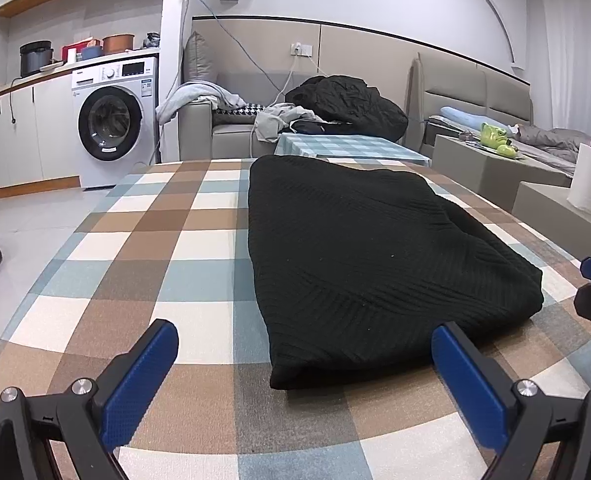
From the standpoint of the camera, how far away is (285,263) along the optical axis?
264 millimetres

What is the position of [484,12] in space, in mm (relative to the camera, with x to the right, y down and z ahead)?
(2462, -2994, 2531)

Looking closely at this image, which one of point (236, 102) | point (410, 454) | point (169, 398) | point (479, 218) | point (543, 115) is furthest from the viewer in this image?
point (543, 115)

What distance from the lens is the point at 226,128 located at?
1826 millimetres

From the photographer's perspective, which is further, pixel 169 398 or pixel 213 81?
pixel 213 81

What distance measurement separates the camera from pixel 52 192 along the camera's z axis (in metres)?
1.859

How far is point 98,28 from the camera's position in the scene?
6.267 ft

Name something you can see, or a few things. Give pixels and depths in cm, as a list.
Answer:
- washing machine (115,122): 177.0 cm
- checked tablecloth (155,280): 26.6 cm
- black knitted garment (362,260): 27.6 cm

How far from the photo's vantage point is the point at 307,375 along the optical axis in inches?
7.03

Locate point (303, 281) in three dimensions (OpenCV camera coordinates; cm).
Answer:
(0.7, 3.4, 24.5)

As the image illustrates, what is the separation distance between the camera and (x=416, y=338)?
0.187 meters

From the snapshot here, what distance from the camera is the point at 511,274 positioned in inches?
9.37

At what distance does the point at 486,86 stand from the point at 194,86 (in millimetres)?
3471

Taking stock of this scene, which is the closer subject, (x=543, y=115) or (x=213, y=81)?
(x=213, y=81)

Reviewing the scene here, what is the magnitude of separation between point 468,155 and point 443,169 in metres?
0.191

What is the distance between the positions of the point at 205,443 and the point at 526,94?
16.442 feet

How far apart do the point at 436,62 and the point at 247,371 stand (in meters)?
3.684

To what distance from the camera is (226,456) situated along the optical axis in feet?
0.417
